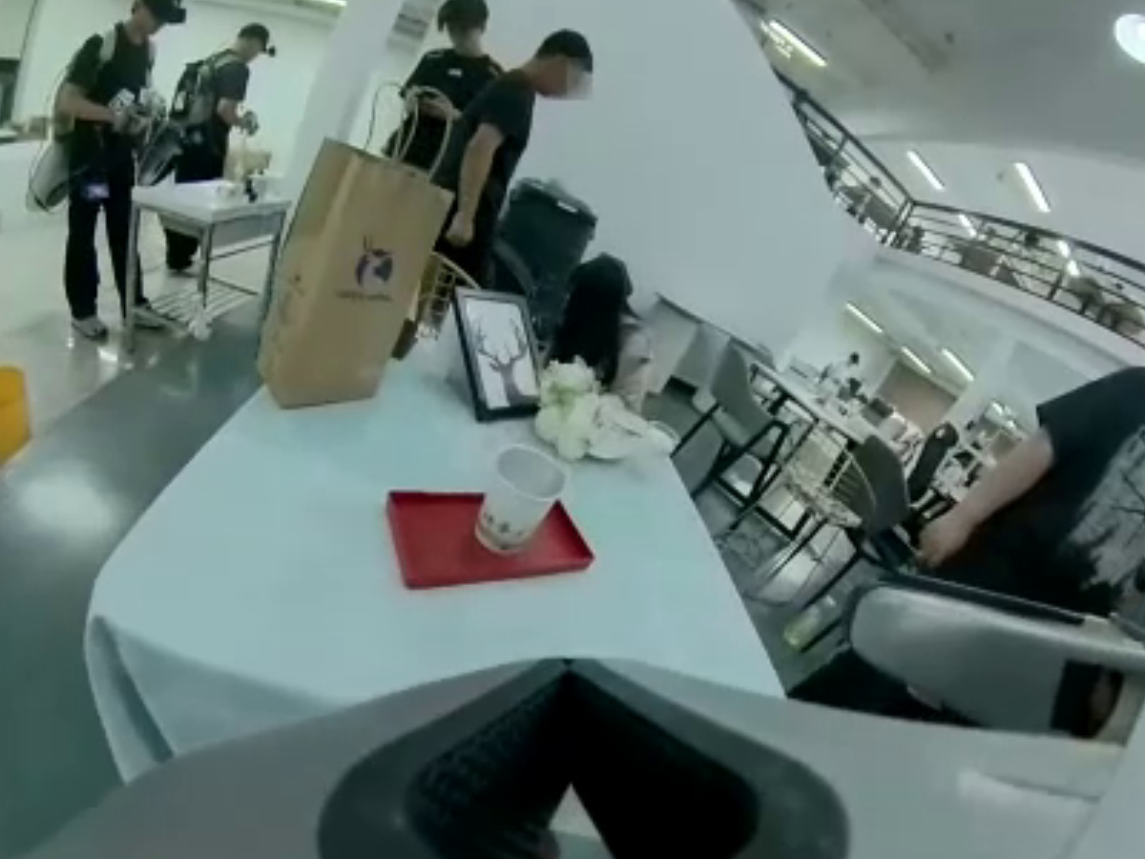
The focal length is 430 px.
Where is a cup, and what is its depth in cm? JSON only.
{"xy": [516, 499], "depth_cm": 36.1}
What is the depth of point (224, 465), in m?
0.33
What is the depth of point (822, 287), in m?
3.44
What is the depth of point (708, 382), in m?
3.65
